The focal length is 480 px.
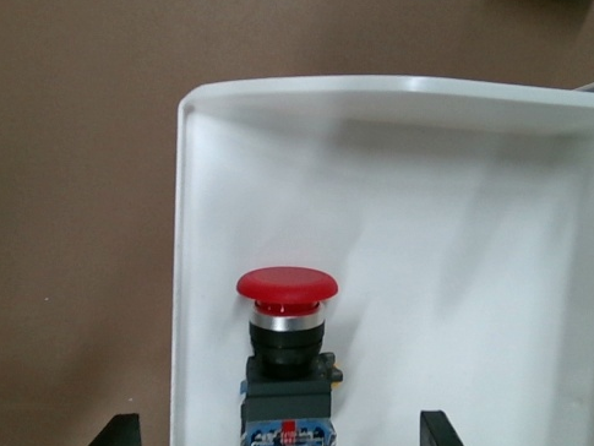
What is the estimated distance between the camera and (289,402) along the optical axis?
0.192 meters

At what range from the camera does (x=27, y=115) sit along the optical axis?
32.3 centimetres

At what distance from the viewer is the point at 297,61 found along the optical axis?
0.337 meters

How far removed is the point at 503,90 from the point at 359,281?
97 millimetres

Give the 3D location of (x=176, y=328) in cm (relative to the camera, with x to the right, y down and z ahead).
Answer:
(-5.1, 4.5, 20.1)

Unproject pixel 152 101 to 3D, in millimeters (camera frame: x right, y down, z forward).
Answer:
(-98, -83, 330)

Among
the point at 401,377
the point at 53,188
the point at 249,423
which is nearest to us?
the point at 249,423

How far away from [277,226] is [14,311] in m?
0.239

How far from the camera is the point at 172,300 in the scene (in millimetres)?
343

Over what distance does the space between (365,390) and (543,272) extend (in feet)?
0.324

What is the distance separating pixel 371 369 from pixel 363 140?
10.3 centimetres

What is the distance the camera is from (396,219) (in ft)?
0.679

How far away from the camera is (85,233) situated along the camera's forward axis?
33.3 cm

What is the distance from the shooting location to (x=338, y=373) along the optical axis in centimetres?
20.7

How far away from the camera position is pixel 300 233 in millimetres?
203

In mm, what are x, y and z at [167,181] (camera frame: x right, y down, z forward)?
(-90, -28, 335)

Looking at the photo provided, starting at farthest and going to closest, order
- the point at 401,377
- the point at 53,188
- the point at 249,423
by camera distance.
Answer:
the point at 53,188 > the point at 401,377 > the point at 249,423

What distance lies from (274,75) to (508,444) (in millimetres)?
267

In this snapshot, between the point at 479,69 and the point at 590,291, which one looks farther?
the point at 479,69

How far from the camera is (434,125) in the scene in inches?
7.80

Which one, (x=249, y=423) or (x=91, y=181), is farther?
(x=91, y=181)

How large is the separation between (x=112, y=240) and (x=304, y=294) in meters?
0.202

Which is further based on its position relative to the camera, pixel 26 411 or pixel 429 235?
pixel 26 411
